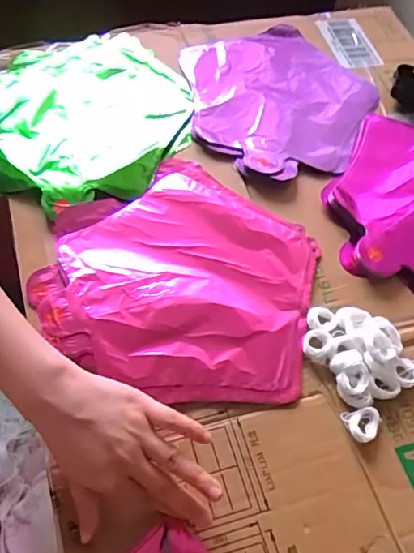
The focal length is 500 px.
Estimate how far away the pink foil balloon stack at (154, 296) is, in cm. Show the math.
Edge pixels: (27, 281), (314, 279)
True span ≈ 27.5 cm
Span in pixels = √((314 − 27)² + (281 − 279)²) = 287 px
Depth = focal length × true span ÷ span in pixels = 500 × 27.5 ÷ 287 = 47.9 cm
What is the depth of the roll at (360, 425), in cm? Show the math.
Edge pixels: (340, 419), (381, 419)
True span ≈ 3.4 cm
Span in pixels = 381 − 340 = 41 px
Depth = focal length × true span ÷ span in pixels = 500 × 3.4 ÷ 41 = 41.5 cm
